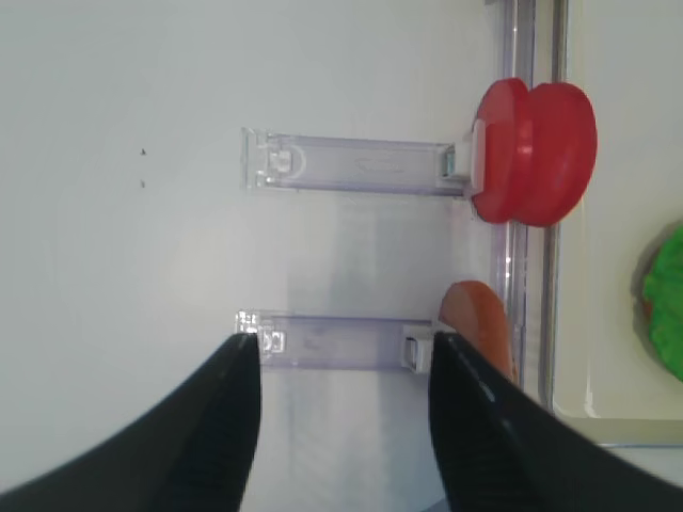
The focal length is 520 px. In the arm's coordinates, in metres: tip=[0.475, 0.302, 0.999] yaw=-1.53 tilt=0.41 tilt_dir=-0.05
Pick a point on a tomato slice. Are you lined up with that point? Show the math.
Tomato slice: pixel (504, 111)
Spot straight below the gripper: (327, 287)
Offset right in the image ≈ 0.094 m
Offset up in the image ≈ 0.098 m
Image right, in the arm's axes = (cos(yaw), sin(yaw)) = (cos(-1.53), sin(-1.53)) = (0.041, -0.999)
Image up, in the arm's axes = (-sin(yaw), cos(yaw)) = (0.999, 0.041)
Move = offset right · image right + offset up · image up = 0.094 · (0.041, -0.999) + 0.098 · (0.999, 0.041) = (0.102, -0.090) m
Target = tip + move = (0.475, 0.302) + (0.102, -0.090) = (0.577, 0.212) m
Distance to move = √(0.102² + (-0.090)²) = 0.136 m
Lined up (within 0.02 m)? 0.136 ≥ 0.02, so no
